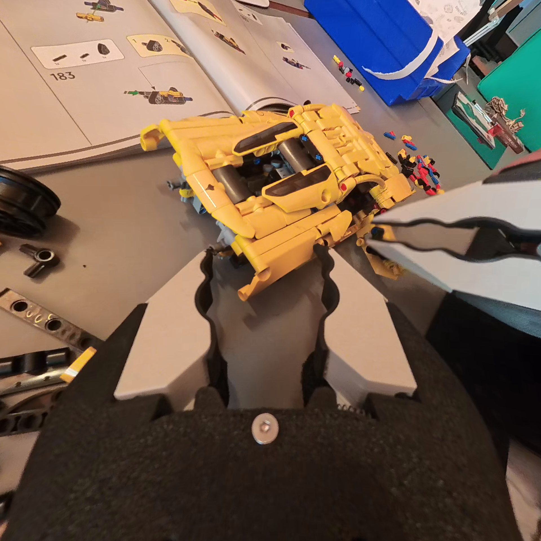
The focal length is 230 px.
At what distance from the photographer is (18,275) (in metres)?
0.11

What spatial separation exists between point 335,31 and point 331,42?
1.8cm

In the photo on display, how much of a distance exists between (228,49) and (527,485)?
0.50m

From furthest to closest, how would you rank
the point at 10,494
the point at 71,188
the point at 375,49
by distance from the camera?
1. the point at 375,49
2. the point at 71,188
3. the point at 10,494

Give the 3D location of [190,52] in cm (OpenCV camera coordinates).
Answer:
(-7.8, -21.1, 22.0)

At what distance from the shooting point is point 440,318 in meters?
0.23

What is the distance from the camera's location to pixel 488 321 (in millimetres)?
248

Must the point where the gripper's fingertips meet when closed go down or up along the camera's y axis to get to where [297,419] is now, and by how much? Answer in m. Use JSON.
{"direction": "down", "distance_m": 0.048}

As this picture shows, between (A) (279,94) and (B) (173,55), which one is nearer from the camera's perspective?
(B) (173,55)

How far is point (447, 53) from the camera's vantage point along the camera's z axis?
0.44m

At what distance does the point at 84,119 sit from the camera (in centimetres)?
15.3

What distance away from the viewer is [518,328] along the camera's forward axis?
0.12 meters

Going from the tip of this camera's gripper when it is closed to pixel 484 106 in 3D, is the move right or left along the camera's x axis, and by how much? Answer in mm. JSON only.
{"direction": "right", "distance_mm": 853}

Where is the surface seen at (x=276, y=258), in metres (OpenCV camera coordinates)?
(0.003, -0.007, 0.126)

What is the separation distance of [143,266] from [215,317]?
0.06 m

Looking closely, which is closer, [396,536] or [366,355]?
[396,536]

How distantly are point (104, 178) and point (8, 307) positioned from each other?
0.299 ft

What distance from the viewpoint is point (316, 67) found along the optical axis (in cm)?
35.7

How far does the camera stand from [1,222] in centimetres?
11.2

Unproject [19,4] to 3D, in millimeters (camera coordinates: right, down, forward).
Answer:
(-179, -189, 161)

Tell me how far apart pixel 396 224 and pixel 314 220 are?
0.201 feet

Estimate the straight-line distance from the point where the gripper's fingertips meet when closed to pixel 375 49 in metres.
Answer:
0.48

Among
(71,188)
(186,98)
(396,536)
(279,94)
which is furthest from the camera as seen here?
(279,94)

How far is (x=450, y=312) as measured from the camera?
0.24m

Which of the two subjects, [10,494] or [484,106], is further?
[484,106]

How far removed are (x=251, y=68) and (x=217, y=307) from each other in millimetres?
255

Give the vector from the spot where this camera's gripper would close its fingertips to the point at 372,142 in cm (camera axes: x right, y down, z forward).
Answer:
(8.8, -9.5, 4.2)
